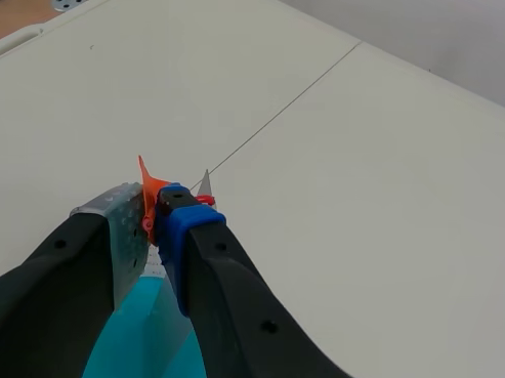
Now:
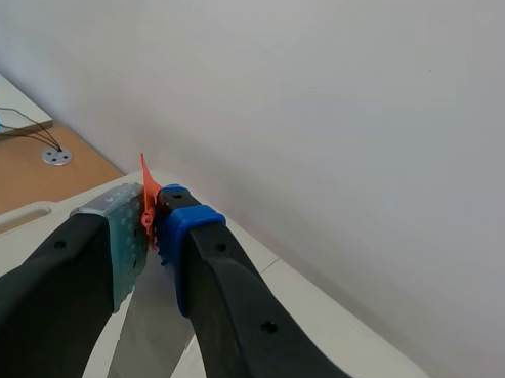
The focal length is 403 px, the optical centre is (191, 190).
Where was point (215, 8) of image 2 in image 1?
out of view
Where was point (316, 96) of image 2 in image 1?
out of view
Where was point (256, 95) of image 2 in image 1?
out of view
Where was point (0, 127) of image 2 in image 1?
out of view
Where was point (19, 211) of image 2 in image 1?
[6, 40]
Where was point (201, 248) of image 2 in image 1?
on the gripper
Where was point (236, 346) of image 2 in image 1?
on the gripper
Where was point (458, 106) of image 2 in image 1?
out of view
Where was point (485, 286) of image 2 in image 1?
out of view
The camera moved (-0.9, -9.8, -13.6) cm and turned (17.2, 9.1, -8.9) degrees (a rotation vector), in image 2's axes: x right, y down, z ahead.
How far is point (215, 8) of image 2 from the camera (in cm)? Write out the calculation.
Match in image 1: out of view, so can't triangulate
Depth by eye ≈ 68.2 cm
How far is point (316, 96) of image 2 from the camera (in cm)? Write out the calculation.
Match in image 1: out of view, so can't triangulate
Depth by eye ≈ 62.0 cm
